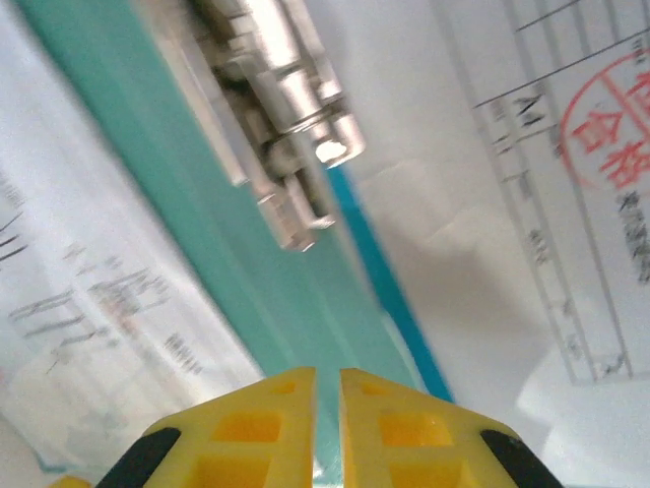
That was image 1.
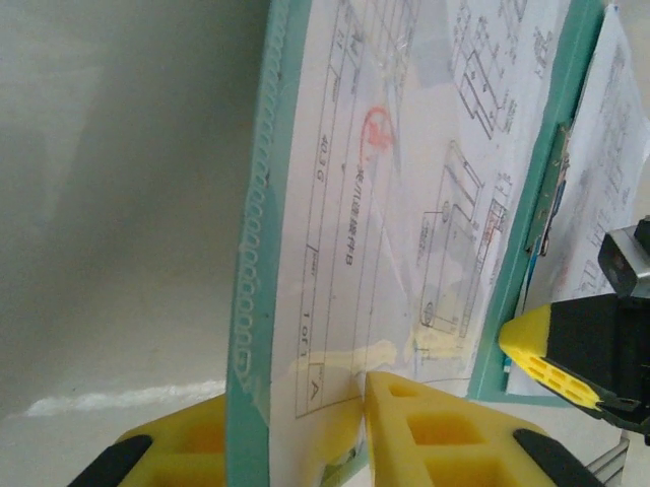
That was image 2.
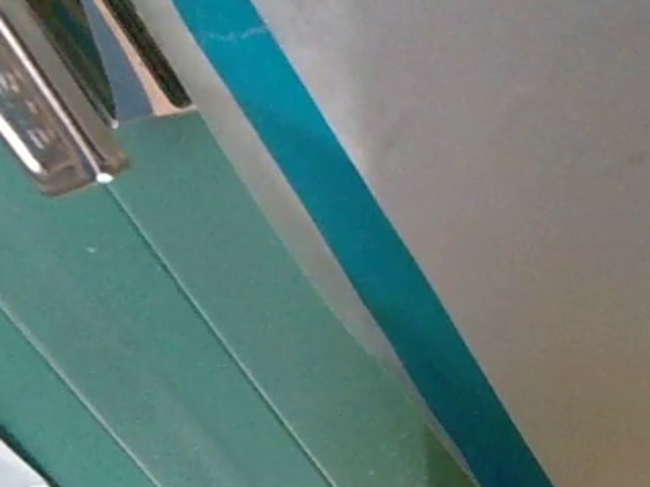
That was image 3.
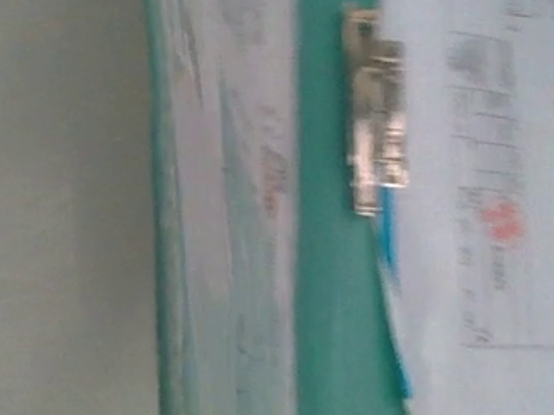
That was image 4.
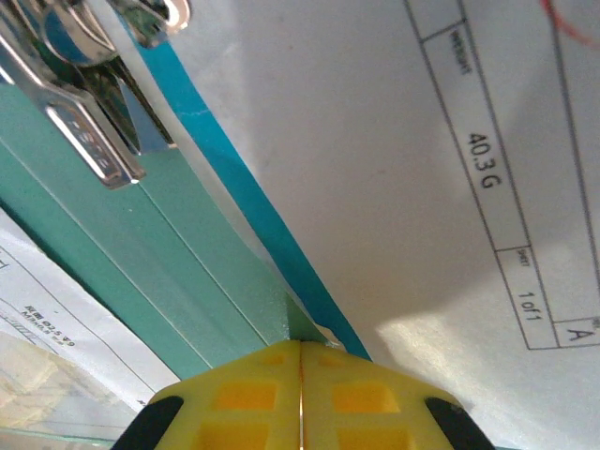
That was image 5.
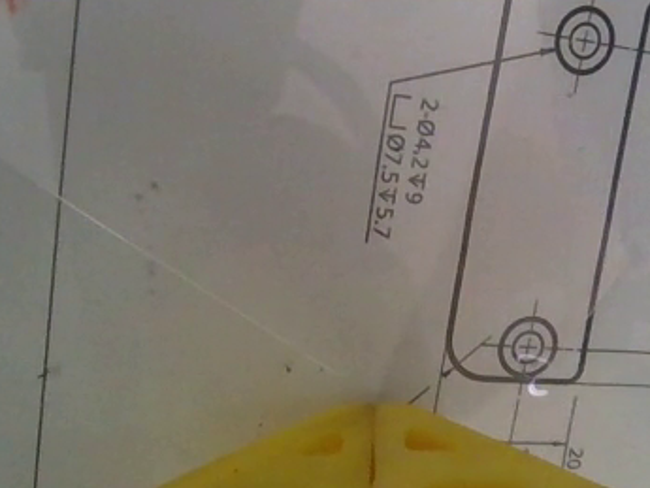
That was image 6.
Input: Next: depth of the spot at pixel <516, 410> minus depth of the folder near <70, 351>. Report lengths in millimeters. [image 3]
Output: -20 mm
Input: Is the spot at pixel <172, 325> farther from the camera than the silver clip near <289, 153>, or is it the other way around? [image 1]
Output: the spot at pixel <172, 325>
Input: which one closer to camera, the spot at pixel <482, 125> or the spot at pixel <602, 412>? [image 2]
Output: the spot at pixel <482, 125>
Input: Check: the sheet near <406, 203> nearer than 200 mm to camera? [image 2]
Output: yes
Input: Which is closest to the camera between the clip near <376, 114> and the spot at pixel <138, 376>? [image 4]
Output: the spot at pixel <138, 376>
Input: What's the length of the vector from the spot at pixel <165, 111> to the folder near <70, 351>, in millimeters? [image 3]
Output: 35 mm
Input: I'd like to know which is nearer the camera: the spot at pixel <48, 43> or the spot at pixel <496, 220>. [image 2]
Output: the spot at pixel <48, 43>
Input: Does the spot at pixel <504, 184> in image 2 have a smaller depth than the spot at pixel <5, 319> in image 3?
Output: no
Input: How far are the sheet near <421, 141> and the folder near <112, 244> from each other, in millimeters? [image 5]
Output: 68 mm
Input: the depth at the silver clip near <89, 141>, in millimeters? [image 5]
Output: 55 mm
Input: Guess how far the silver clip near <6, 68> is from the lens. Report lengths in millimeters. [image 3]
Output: 60 mm
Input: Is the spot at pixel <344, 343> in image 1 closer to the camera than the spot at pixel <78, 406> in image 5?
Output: yes
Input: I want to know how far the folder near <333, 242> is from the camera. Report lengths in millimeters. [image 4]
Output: 291 mm
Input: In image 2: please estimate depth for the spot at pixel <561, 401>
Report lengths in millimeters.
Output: 363 mm
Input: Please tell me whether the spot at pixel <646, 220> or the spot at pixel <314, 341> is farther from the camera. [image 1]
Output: the spot at pixel <314, 341>
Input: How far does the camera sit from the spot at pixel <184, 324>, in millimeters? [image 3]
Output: 80 mm
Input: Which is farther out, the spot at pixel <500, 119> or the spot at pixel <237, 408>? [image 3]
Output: the spot at pixel <237, 408>
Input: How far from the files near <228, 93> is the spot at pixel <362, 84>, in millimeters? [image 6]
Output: 15 mm
